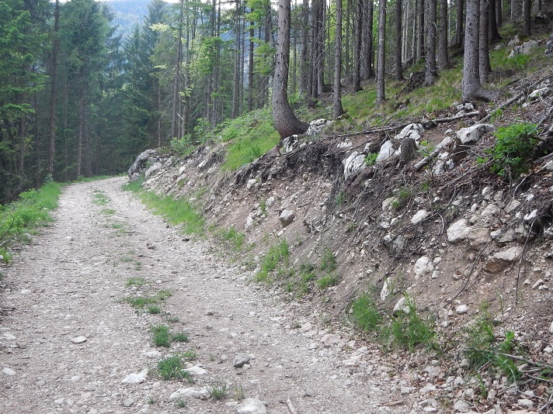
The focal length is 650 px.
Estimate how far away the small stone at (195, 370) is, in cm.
452.0
